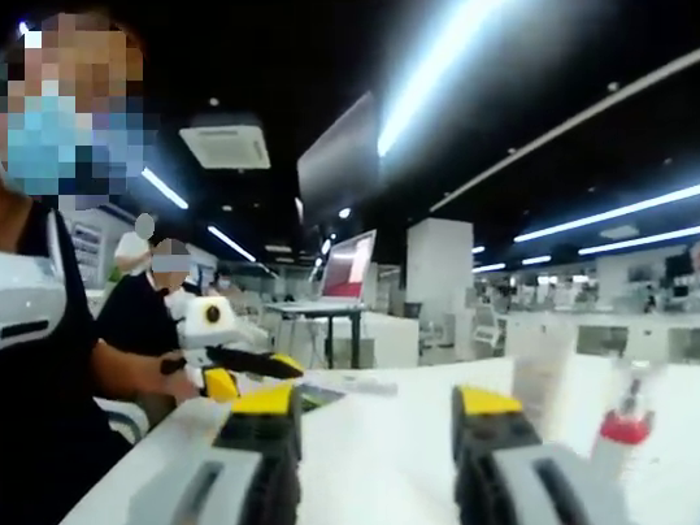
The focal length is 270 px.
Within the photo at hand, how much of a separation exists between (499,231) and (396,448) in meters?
5.797

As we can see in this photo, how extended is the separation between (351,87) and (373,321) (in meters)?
2.072

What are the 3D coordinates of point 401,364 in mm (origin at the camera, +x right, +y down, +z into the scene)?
(438, 882, 2209)

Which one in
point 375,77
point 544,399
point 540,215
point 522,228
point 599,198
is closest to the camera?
point 544,399

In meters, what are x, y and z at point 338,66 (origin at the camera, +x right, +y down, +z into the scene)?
(-0.134, -1.583, 1.794)

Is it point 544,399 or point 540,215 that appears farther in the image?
point 540,215

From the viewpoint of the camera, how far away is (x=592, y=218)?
3359mm

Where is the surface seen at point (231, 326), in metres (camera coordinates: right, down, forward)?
(-0.160, 0.084, 0.335)

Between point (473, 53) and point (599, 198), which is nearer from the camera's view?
point (473, 53)

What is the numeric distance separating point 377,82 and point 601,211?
171.02 inches

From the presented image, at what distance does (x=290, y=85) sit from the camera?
199.1cm

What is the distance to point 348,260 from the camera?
100.8 centimetres

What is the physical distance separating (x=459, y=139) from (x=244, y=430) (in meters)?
3.262

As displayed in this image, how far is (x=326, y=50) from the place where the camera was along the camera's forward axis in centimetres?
160.8

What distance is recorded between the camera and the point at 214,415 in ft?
1.174

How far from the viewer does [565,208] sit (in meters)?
3.580

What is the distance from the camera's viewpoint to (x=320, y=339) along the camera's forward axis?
204.0 cm

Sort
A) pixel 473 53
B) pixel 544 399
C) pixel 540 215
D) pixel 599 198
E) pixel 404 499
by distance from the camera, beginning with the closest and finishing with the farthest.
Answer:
pixel 544 399, pixel 404 499, pixel 473 53, pixel 599 198, pixel 540 215

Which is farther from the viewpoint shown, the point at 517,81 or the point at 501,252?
the point at 501,252

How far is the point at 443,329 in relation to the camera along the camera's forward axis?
156.06 inches

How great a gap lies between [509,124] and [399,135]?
1.248 meters

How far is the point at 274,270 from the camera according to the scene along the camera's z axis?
567.3 cm

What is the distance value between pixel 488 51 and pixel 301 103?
1.715 metres
